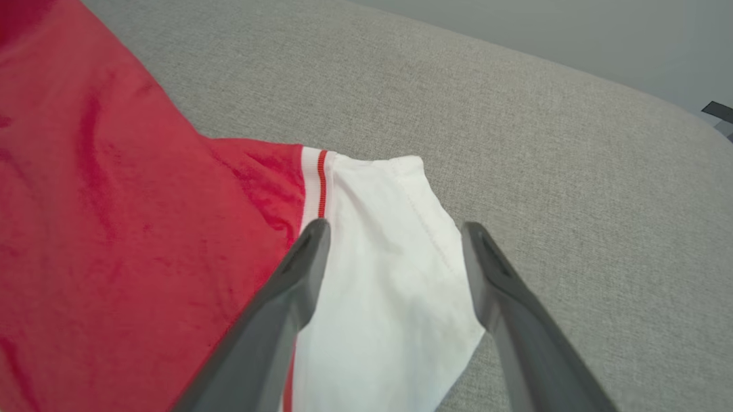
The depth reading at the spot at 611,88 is 0.301m.
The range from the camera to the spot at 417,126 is 0.224m.
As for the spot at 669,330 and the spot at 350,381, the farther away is the spot at 669,330.
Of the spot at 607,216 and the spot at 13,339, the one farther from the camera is the spot at 607,216.
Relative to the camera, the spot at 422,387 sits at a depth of 0.139m.
